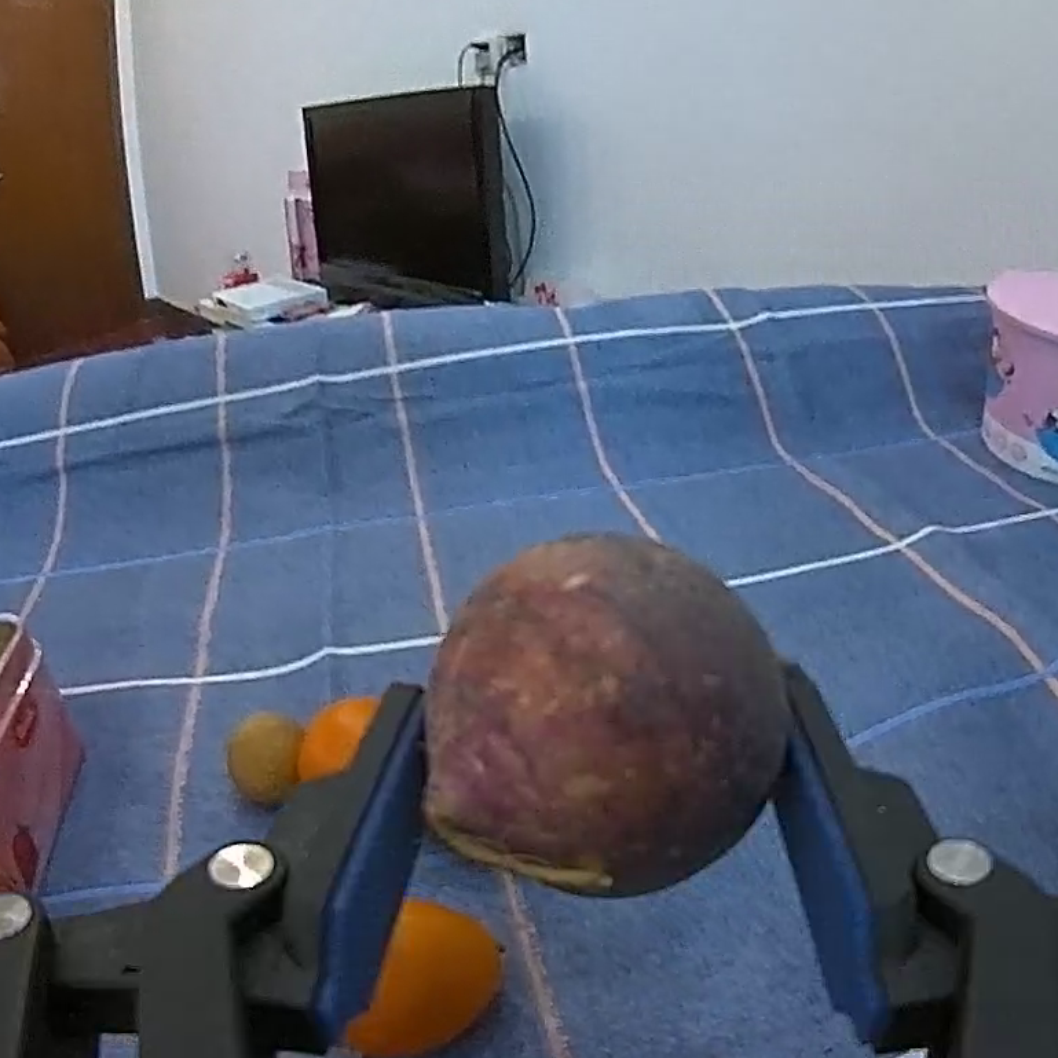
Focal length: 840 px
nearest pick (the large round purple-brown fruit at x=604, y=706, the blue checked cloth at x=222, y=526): The large round purple-brown fruit
